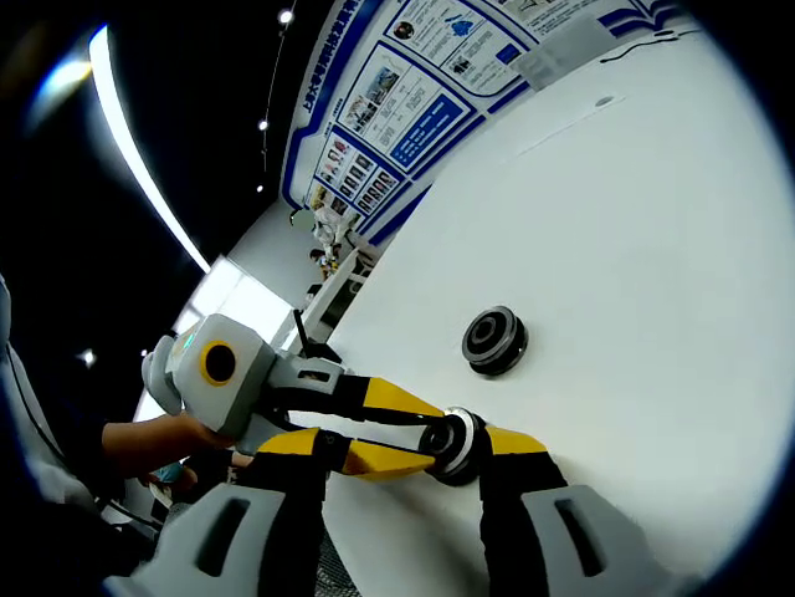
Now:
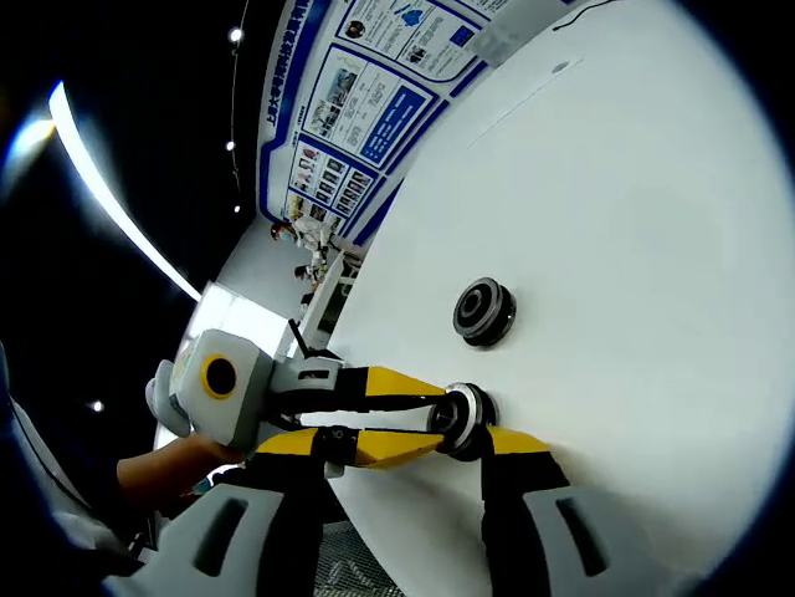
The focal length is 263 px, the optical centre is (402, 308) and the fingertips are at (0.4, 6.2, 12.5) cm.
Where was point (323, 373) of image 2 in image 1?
[324, 376]
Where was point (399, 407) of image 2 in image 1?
[395, 422]
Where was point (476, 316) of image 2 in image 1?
[487, 344]
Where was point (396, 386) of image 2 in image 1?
[395, 401]
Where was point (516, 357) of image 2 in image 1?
[521, 389]
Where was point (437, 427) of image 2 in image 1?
[430, 448]
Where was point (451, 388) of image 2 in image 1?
[450, 411]
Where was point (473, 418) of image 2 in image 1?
[469, 446]
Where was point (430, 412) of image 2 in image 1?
[424, 432]
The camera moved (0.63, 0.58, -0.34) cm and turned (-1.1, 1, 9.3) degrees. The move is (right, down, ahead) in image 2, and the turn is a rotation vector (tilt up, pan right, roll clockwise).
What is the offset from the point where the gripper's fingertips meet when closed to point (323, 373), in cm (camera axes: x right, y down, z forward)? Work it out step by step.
In image 1: (324, 376)
Lens distortion: small
With the camera's turn undone = (324, 376) rotated by (1.1, -1, -9.3) degrees = (331, 383)
Shift in y = 383 - 373 = 10 px
Pixels from centre = 383 - 308 = 75 px
Depth = (focal length · move down - pixels from centre · move ahead) / shift = (263 · 0.58 - 75 · (-0.34)) / 10 = (152.54 - (-25.5)) / 10 = 178.04 / 10 = 17.8 cm
Right of the camera ≈ -5.6 cm
Down from the camera ≈ 4.7 cm
From the fingertips = (right, down, depth) - fingertips = (-5.6, 4.7, 17.8) - (0.4, 6.2, 12.5) = (-6.0, -1.5, 5.3) cm
Between the fingers? no
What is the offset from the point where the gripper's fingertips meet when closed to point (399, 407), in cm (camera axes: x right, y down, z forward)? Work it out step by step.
In image 1: (395, 422)
Lens distortion: small
With the camera's turn undone = (395, 422) rotated by (1.1, -1, -9.3) degrees = (408, 416)
Shift in x = 408 - 399 = 9 px, too small to triangulate
Depth by eye ≈ 15.1 cm
Right of the camera ≈ -0.2 cm
Down from the camera ≈ 6.0 cm
From the fingertips = (right, down, depth) - fingertips = (-0.2, 6.0, 15.1) - (0.4, 6.2, 12.5) = (-0.6, -0.2, 2.6) cm
Between the fingers? no
